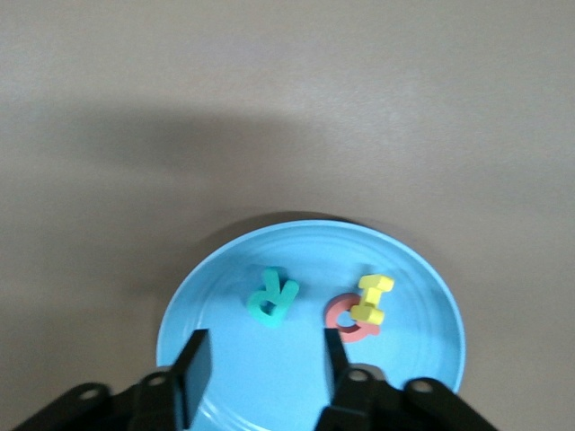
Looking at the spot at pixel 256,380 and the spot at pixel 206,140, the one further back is the spot at pixel 256,380.
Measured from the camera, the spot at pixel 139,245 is 23 centimetres away.
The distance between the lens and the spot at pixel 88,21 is 19 centimetres.
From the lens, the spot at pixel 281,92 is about 21 centimetres away.
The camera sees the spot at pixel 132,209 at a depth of 22 centimetres.
